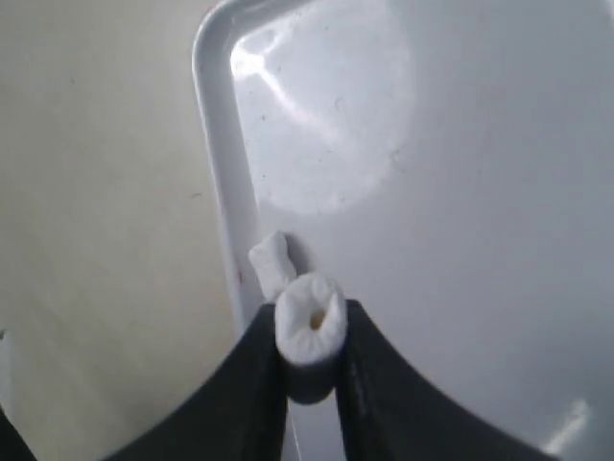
Question: Of the point at (97, 376) and the point at (531, 135), which is a longer way from the camera?
Answer: the point at (97, 376)

Question: Of the point at (182, 351) and the point at (542, 354), which is a longer way from the camera?
Answer: the point at (182, 351)

Question: Of the point at (127, 133) and the point at (509, 369), which is a longer way from the camera?
Answer: the point at (127, 133)

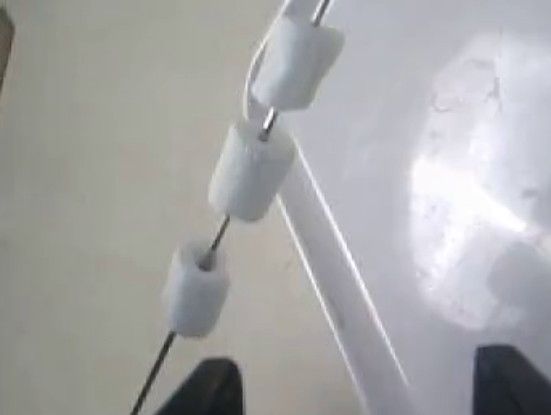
Question: Of the point at (530, 16) and the point at (110, 267), which is a longer way from the camera?
Answer: the point at (110, 267)

Question: Of the point at (399, 250) and the point at (516, 160), which is a longer way from the camera?
Answer: the point at (399, 250)

Question: Of the point at (267, 271) and the point at (212, 283), which is a longer way from the camera?
Answer: the point at (267, 271)

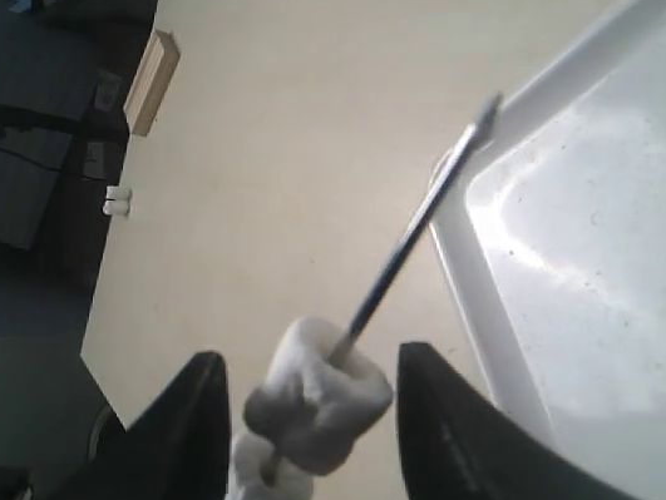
Question: Of the point at (585, 288) and the point at (102, 218), which is a longer way from the camera?
Answer: the point at (102, 218)

Question: Of the point at (231, 231) and the point at (133, 154), which is a longer way from the camera?
Answer: the point at (133, 154)

Question: Of the point at (47, 275) and the point at (654, 481), which is a longer way from the camera?
Answer: the point at (47, 275)

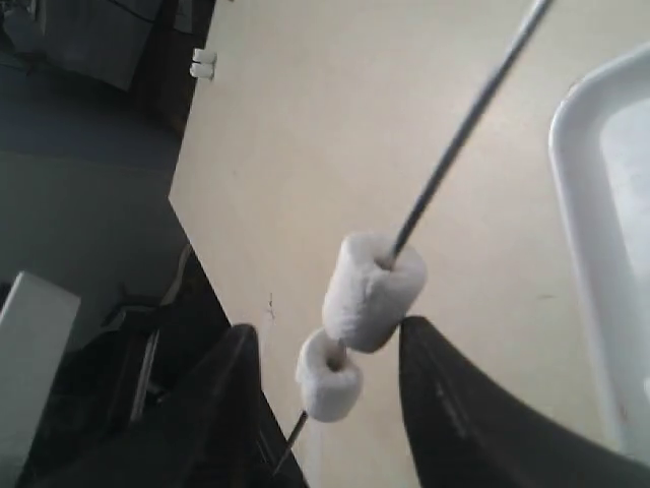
Question: Of the point at (254, 383) and the point at (606, 408), which is a longer way from the camera?
Answer: the point at (606, 408)

Question: Of the point at (112, 463) and the point at (110, 77), which is a longer way from the camera?
Answer: the point at (110, 77)

Question: Of the point at (501, 414) and the point at (606, 310), which is a longer way from the camera?
Answer: the point at (606, 310)

